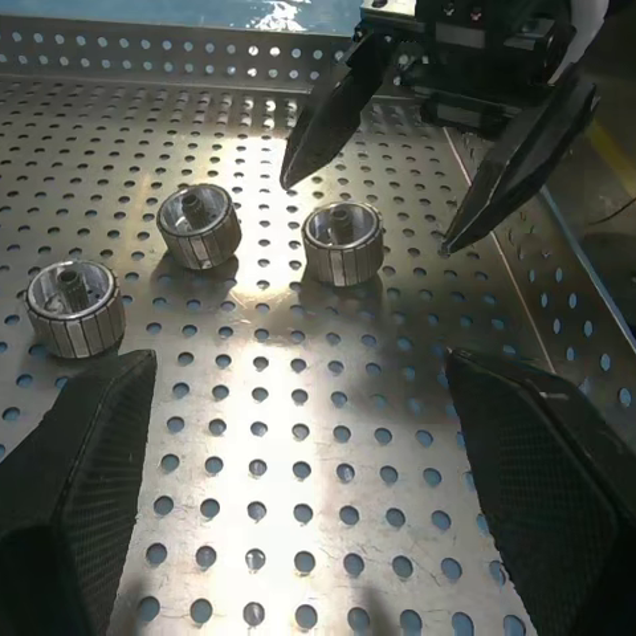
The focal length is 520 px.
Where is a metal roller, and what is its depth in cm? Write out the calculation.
Pixel: (73, 298)
Endpoints: (30, 320), (120, 297)
Size in pixels = sqrt((120 - 30)^2 + (320 - 297)^2) = 93 px
True size ≈ 3.4 cm
Distance = focal length * true size / size in pixels = 520 * 3.4 / 93 = 19.0 cm
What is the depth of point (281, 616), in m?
0.14
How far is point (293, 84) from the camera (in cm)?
36.6
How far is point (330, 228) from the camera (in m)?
0.24
